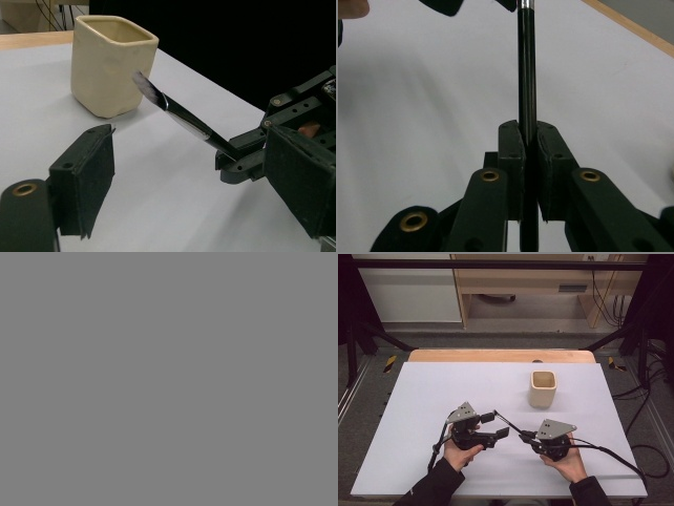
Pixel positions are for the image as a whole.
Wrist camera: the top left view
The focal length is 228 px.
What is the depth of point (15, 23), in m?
1.652
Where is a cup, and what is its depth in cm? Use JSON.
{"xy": [111, 63], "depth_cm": 24.5}
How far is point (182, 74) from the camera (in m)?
0.494
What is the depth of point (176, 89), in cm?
42.9
